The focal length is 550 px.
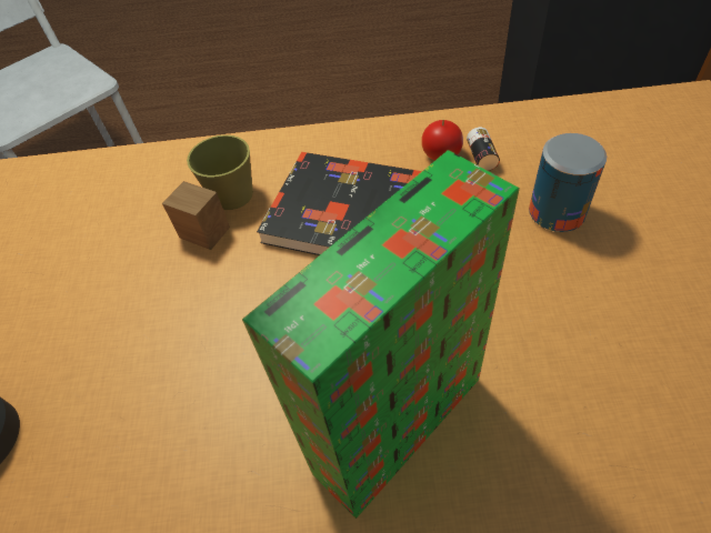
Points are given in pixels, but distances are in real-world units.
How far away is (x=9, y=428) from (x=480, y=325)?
1.649ft

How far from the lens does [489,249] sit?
39.7 centimetres

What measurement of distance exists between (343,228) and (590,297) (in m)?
0.317

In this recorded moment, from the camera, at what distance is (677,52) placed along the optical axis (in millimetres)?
1724

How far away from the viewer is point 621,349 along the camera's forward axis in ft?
2.012

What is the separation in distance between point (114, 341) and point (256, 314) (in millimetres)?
422

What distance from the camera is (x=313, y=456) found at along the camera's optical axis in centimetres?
47.1

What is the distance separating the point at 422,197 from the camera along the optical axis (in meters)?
0.376

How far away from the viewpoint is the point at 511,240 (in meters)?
0.722

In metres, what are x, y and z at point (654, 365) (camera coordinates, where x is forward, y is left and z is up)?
(0.598, -0.328, -0.109)

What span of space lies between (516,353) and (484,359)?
1.42 inches

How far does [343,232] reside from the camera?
2.371 ft

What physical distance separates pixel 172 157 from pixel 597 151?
2.035ft

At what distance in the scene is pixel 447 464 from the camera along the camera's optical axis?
1.812 ft

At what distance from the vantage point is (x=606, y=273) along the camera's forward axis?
67.7cm

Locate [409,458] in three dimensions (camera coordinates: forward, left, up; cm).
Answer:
(55.7, -5.5, -19.3)

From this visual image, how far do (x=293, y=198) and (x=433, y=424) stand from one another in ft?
1.211

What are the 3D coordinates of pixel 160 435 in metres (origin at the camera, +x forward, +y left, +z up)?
(0.597, 0.208, -0.181)
